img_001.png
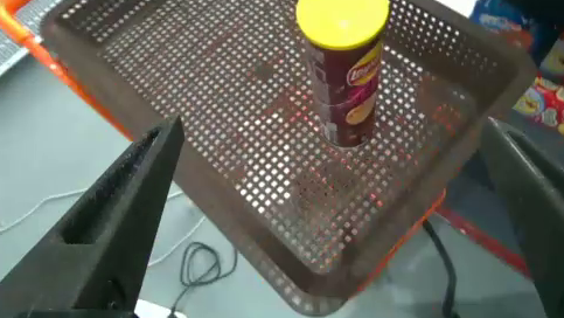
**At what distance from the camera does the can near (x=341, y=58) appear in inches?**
~12 in

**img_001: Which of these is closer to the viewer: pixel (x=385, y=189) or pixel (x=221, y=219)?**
pixel (x=221, y=219)

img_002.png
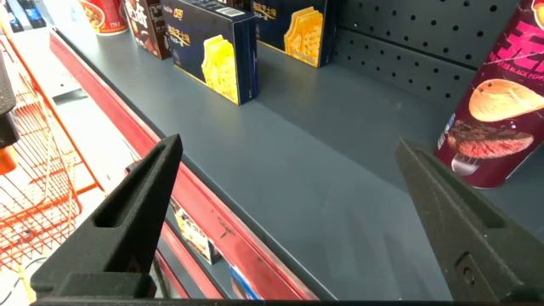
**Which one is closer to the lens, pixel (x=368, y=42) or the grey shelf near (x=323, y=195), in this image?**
the grey shelf near (x=323, y=195)

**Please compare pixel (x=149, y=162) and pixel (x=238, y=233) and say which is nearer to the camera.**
pixel (x=149, y=162)

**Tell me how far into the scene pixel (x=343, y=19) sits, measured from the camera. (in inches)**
~15 in

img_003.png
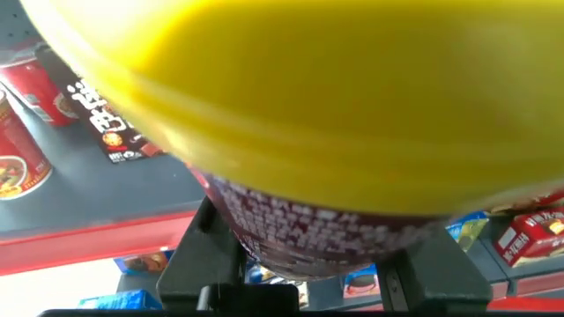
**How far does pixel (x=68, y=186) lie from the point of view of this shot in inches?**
~13 in

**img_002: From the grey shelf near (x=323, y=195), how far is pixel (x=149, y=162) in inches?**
~7 in

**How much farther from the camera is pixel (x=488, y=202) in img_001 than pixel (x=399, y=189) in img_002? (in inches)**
27 in

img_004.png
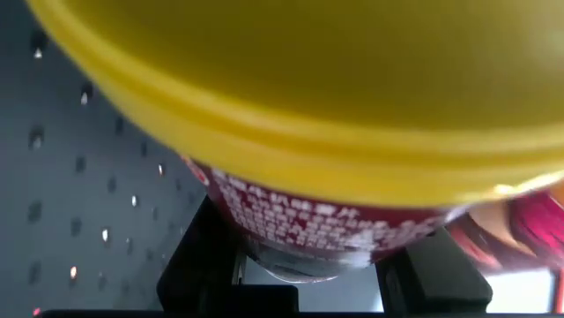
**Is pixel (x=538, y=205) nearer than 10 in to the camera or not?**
yep

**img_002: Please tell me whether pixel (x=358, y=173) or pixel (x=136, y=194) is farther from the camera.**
pixel (x=358, y=173)

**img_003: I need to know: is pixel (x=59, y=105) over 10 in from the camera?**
yep

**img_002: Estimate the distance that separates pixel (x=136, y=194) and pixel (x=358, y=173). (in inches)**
~9 in

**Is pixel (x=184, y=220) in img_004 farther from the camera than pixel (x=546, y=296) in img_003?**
nope

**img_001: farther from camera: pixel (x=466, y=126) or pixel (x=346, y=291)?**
pixel (x=466, y=126)

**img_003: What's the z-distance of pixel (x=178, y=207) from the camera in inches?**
~12 in

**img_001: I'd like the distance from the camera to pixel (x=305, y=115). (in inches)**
~19 in

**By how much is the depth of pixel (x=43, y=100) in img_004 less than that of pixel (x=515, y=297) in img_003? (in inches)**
20 in

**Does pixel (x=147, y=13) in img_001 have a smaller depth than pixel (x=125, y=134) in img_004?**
nope

